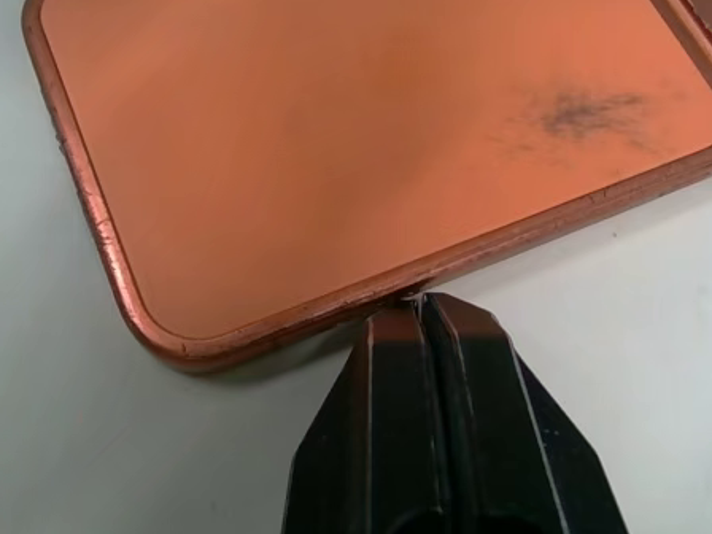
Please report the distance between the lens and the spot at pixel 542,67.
11.2 cm
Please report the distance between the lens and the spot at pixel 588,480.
5.9 cm
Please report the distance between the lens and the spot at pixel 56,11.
10.6 cm
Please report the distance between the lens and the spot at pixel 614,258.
11.3 cm
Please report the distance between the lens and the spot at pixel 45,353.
10.0 cm
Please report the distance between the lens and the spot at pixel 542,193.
10.2 cm
